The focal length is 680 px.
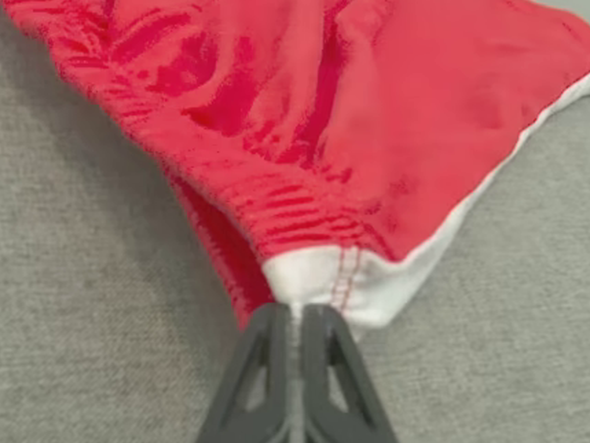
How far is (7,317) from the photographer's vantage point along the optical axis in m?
0.129

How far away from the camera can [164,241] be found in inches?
6.19

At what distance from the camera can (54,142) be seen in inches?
6.56

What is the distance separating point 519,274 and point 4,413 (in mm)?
146

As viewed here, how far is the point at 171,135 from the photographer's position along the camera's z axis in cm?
14.5

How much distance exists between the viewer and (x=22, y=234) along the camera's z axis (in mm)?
144

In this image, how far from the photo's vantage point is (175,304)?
0.146m

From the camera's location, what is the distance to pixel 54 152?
0.165 m

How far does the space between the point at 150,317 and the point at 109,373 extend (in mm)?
17

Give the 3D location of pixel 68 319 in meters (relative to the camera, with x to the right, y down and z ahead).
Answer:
(-0.046, 0.020, 0.134)

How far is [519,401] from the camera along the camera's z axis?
164 mm

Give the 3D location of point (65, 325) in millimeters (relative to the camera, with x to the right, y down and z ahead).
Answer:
(-47, 21, 133)

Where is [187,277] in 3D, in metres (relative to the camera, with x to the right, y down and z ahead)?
(-0.024, 0.013, 0.152)

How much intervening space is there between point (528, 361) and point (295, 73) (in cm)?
10.1

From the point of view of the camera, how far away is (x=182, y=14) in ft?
0.642

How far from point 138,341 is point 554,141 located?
0.194 meters
